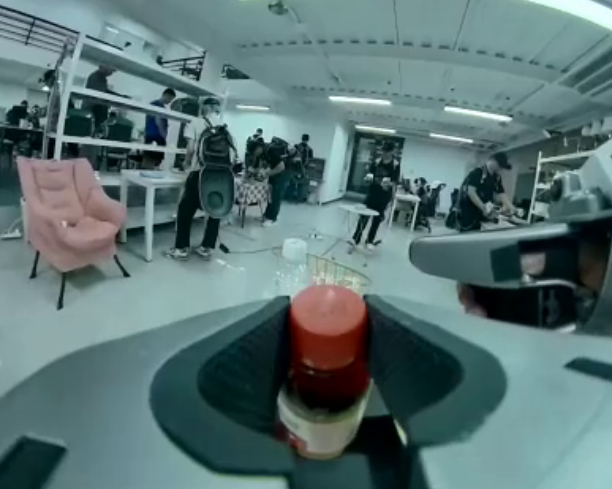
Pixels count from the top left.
the spot at <449, 48> distance from viewpoint - 199 cm.
depth diff the spot at <334, 119> - the spot at <253, 65> - 91 cm.
lens-to-spot at <510, 141> distance - 388 cm.
range to the spot at <196, 108> - 257 cm.
Euclidean distance the spot at <253, 65> to the spot at <535, 236> - 473 cm.
the spot at <225, 48> ↔ the spot at <334, 119> distance - 250 cm.
